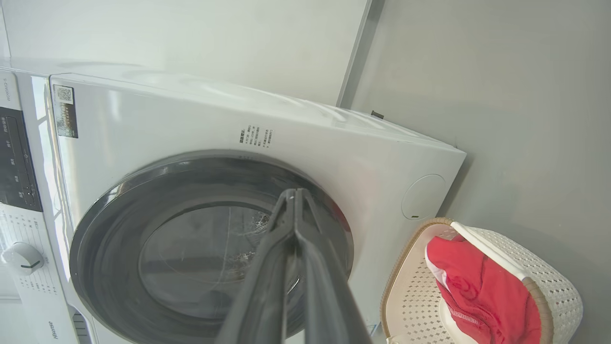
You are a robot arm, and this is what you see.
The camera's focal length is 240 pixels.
The range from the camera to the spot at column 195, row 91 is 0.38 meters.
Of the spot at column 229, row 97 and the spot at column 387, row 78, the one nearer the lens is the spot at column 229, row 97.
The distance between the lens and the spot at column 341, row 76 is 1.03 meters.
From the lens, the spot at column 282, row 156 is about 0.40 meters away.
The z-distance from the camera to the spot at column 437, row 33 is 0.65 meters.
Measured from the camera, the spot at column 439, row 145 is 0.50 meters away.
